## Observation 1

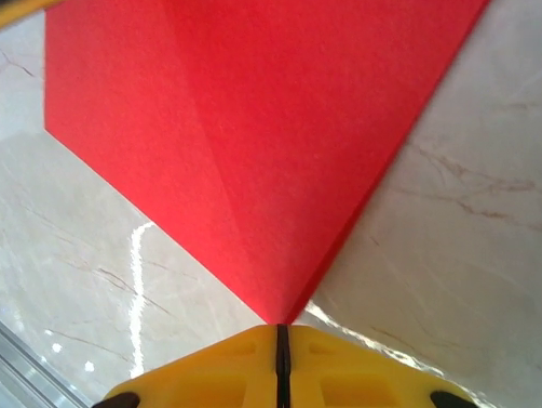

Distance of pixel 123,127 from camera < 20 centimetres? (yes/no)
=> yes
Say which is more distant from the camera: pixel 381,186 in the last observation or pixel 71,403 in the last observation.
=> It would be pixel 71,403 in the last observation.
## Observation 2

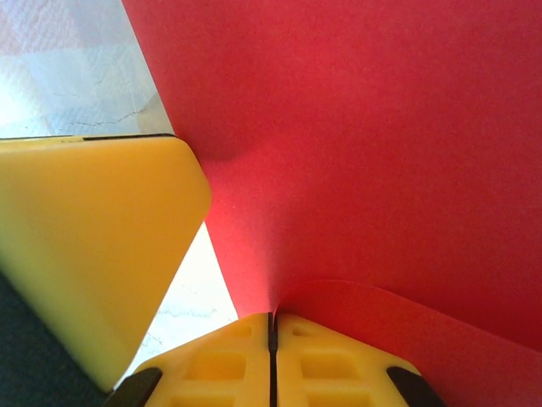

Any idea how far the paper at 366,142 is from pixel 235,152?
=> About 3.0 centimetres apart.
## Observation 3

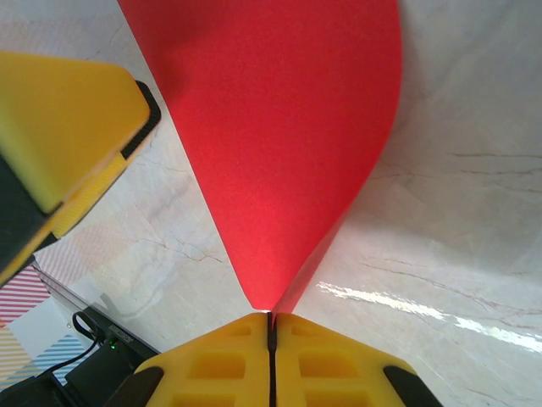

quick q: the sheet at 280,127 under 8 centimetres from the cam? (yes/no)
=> no
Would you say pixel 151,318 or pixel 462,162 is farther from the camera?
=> Probably pixel 151,318.
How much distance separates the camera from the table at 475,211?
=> That's 8.4 centimetres.
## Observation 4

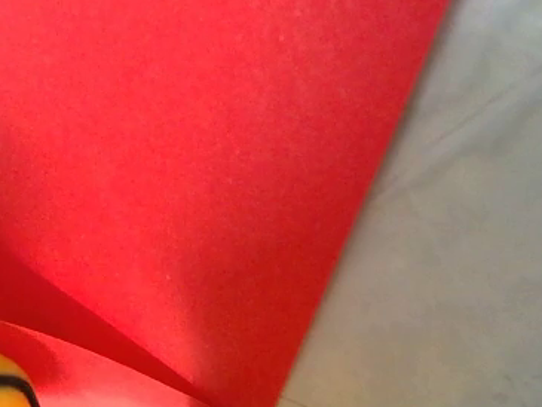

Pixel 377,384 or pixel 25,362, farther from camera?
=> Farther: pixel 25,362
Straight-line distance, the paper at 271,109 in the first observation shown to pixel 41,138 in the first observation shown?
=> roughly 9.0 centimetres
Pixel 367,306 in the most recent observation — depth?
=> 6.4 centimetres, roughly.
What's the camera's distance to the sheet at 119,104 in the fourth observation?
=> It's roughly 6.7 centimetres from the lens.
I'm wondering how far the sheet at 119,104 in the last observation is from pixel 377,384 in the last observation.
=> Around 4.4 centimetres.
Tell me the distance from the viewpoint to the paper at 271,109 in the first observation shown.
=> Its depth is about 8.2 centimetres.
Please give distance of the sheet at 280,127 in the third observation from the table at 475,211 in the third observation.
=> It's about 6.1 centimetres.
